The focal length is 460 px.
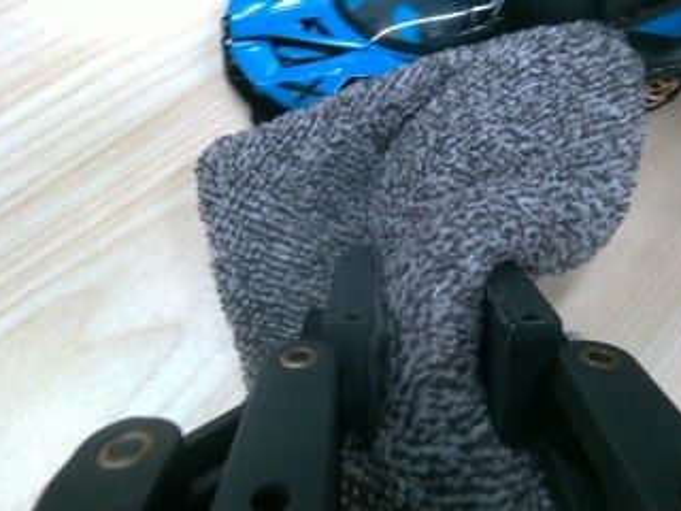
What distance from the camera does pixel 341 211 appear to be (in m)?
0.091

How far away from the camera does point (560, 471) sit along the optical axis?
0.202ft

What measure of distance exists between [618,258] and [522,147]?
2.88 inches

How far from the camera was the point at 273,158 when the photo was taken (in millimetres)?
91

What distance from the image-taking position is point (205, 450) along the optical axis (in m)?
0.065

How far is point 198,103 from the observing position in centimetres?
13.9

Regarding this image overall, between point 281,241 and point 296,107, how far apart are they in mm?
47

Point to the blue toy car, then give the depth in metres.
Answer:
[352,41], 0.121 metres

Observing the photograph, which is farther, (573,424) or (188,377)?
(188,377)

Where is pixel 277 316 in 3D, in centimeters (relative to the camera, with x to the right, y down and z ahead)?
(-1.2, 1.1, 8.8)

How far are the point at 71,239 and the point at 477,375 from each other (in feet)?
0.361

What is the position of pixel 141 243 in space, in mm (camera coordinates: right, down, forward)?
(-52, -3, 127)

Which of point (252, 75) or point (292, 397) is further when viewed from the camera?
point (252, 75)

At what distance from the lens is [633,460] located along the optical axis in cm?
4.7

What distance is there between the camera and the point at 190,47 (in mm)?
145

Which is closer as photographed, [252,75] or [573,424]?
[573,424]

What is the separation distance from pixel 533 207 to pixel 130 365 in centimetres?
10.0

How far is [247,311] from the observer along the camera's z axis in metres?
0.089
